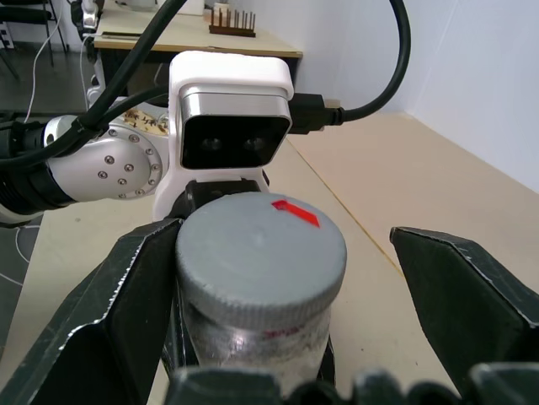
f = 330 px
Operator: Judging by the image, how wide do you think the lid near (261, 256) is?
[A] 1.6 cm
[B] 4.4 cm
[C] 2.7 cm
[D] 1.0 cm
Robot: [B]
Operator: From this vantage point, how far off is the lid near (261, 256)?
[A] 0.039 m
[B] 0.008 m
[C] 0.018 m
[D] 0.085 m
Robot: [D]
